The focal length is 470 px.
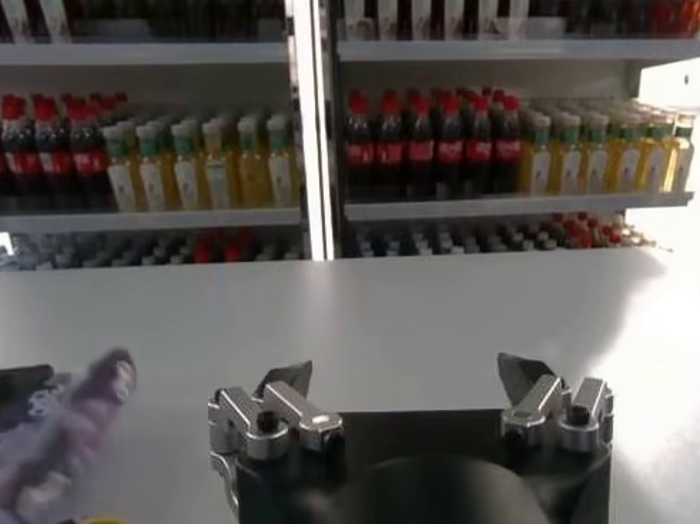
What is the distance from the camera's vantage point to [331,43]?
975 millimetres

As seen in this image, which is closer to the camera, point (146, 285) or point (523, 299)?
point (523, 299)

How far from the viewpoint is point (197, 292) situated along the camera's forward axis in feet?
1.795

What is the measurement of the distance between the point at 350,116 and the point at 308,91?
164 millimetres

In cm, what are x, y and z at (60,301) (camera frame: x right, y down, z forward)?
(-31.1, 4.3, 54.0)

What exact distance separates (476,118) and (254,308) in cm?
79.1

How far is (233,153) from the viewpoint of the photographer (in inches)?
44.54

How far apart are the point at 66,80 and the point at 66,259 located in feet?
1.694

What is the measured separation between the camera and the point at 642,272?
1.772ft

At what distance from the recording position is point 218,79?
4.539 ft

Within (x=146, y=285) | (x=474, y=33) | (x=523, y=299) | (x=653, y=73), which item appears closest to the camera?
(x=523, y=299)

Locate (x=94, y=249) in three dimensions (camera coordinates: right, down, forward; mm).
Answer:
(-696, -32, 1367)

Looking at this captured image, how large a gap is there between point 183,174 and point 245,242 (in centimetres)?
23.8

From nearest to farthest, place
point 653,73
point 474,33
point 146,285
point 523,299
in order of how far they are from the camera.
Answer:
point 523,299 < point 146,285 < point 474,33 < point 653,73

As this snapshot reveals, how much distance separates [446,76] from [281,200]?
637 millimetres

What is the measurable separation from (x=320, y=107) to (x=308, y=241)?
0.278 meters

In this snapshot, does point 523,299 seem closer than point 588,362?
No

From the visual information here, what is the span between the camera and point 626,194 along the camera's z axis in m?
1.102

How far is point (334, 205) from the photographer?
1051 millimetres

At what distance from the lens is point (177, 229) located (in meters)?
1.398

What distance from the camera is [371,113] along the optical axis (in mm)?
1373

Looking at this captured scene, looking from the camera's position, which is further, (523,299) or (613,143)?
(613,143)

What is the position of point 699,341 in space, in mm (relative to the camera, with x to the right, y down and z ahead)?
(320, 72, 400)
